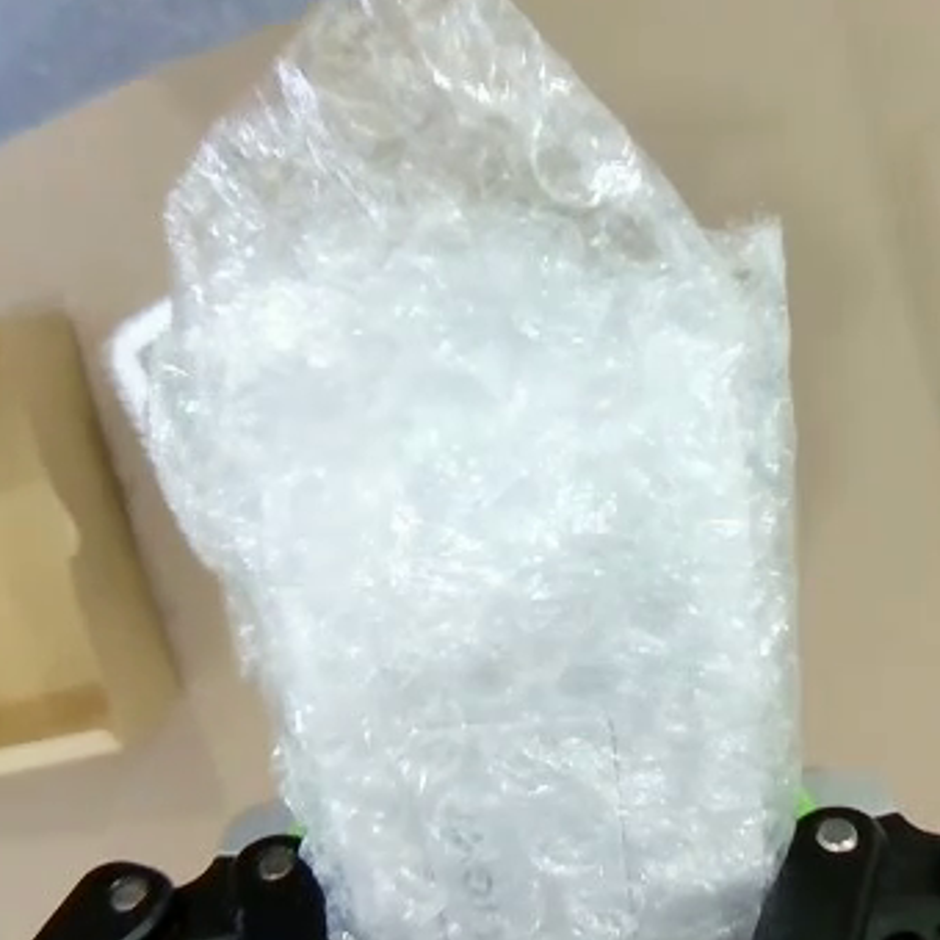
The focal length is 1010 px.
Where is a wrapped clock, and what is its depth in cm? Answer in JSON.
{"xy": [487, 510], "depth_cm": 8.9}
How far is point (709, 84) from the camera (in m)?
0.518
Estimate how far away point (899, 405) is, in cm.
53.2
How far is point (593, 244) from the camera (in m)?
0.088
